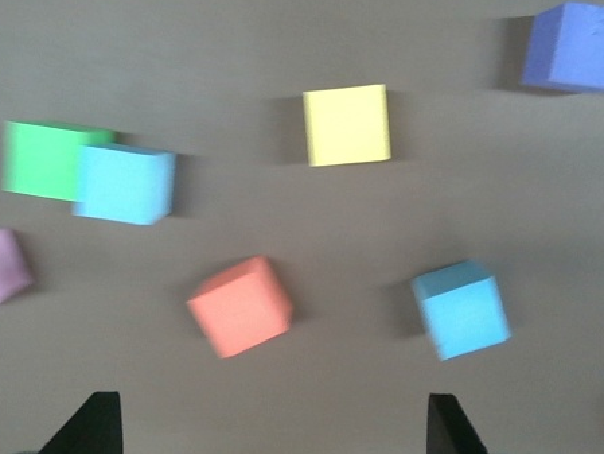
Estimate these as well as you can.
| the spot at pixel (575, 94) distance to camera | 47.3 cm |
| the spot at pixel (59, 171) compared to the spot at pixel (63, 260), nearer | the spot at pixel (59, 171) |
| less depth (the spot at pixel (556, 425) vs the spot at pixel (451, 337)) | the spot at pixel (451, 337) |
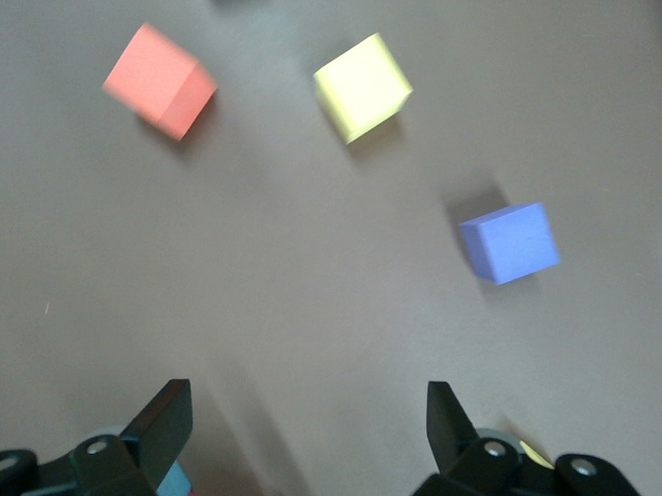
| the spot at pixel (525, 67) distance to camera | 41.6 cm |
